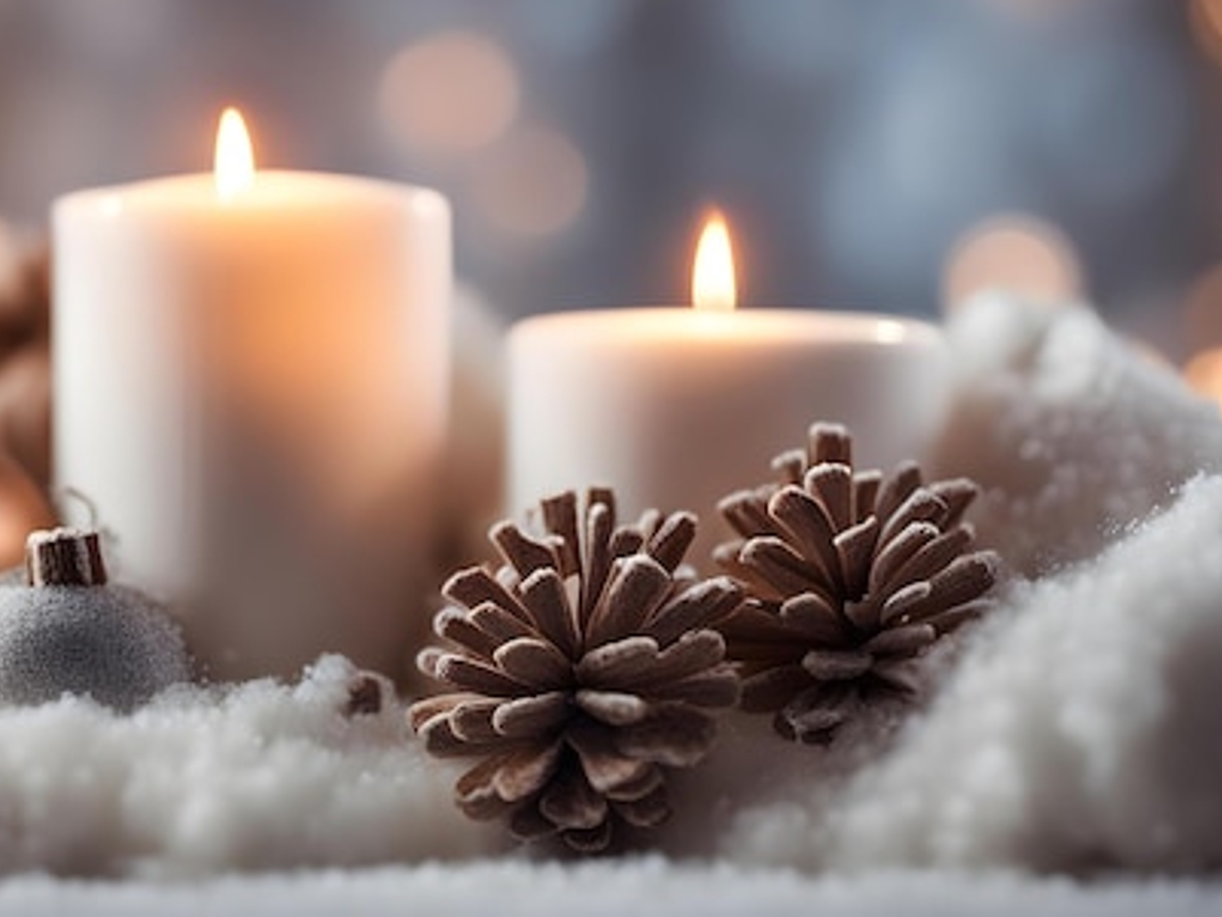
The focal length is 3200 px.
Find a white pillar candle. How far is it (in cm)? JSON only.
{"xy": [260, 403], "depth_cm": 57.9}
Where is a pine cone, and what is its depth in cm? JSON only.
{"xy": [577, 674], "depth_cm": 50.8}
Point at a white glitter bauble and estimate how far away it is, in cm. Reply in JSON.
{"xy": [56, 635], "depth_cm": 53.4}
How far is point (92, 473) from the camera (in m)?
0.597
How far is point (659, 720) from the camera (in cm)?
50.1
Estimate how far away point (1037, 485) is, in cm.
57.9
